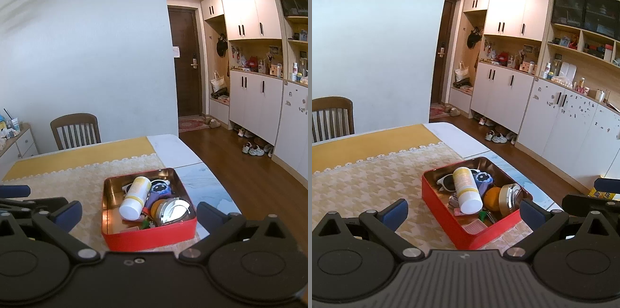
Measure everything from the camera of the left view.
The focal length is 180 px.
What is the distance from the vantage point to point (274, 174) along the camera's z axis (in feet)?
5.236

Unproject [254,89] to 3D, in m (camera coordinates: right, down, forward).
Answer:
(1.281, -0.818, 1.862)

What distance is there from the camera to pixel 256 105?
189.7 centimetres

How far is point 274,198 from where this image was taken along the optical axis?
130.5 centimetres

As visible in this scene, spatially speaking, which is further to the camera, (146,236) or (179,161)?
(179,161)

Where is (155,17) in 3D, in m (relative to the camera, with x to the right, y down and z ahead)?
(0.033, -1.084, 1.092)

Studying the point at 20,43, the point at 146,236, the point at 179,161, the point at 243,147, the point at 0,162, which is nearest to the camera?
the point at 146,236

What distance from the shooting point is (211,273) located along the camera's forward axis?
44 mm

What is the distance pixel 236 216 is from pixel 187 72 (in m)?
3.195

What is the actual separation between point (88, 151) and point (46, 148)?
0.919 m

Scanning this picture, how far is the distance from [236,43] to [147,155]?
247.7 cm

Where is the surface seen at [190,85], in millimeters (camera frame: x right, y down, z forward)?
(672, -1227, 2975)

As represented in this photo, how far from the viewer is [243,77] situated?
6.543 feet

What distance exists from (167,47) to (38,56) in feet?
3.369

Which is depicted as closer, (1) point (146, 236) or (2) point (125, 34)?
(1) point (146, 236)

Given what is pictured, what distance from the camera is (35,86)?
108.7 cm

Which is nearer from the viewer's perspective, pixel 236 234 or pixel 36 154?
pixel 236 234

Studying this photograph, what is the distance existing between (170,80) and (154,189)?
1200mm

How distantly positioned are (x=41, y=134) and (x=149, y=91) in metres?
0.979

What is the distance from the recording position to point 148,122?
1487 mm

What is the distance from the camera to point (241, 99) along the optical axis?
2159mm

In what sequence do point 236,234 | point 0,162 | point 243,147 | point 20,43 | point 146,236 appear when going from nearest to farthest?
point 236,234
point 146,236
point 0,162
point 20,43
point 243,147

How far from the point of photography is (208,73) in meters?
2.783
